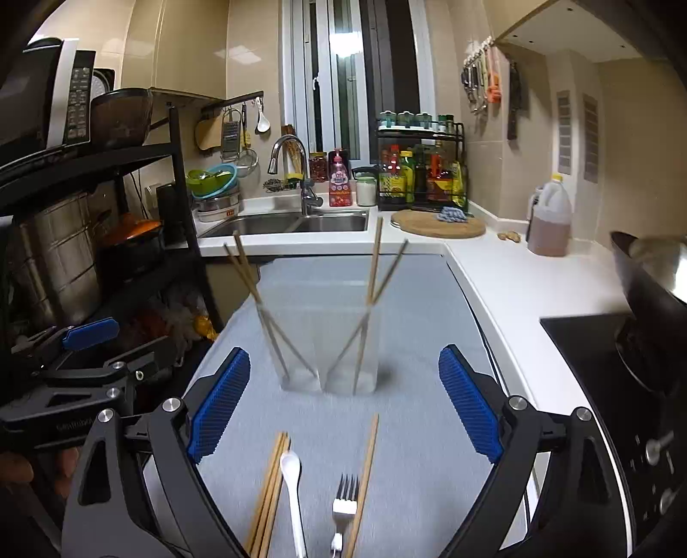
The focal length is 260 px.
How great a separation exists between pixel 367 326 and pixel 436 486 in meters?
0.209

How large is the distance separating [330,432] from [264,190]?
1.256 m

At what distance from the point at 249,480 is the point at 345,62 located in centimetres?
158.8

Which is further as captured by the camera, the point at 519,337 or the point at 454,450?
the point at 519,337

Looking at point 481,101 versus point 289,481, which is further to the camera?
point 481,101

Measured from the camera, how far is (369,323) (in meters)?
0.297

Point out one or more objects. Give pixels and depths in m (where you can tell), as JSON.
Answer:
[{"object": "wok", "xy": [653, 275]}, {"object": "white spoon", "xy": [292, 485], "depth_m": 0.221}, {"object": "black shelf", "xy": [86, 180]}, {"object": "round wooden board", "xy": [438, 223], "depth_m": 0.846}, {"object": "metal fork", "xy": [345, 502], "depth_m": 0.206}, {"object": "double sink", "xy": [296, 223], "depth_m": 1.077}]

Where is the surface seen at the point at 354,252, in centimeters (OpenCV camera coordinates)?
(3.2, -8.4, 77.2)

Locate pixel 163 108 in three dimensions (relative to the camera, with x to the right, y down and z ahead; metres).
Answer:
(-0.870, -0.834, 0.838)

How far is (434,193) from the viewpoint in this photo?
104.7 centimetres

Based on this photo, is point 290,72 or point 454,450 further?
point 290,72

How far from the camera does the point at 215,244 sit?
2.745ft

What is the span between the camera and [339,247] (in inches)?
30.34

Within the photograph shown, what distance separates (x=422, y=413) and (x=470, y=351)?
0.151m

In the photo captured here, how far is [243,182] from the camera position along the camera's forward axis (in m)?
1.271

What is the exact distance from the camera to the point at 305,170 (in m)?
1.087

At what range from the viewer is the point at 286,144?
3.806 ft

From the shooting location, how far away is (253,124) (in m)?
1.124
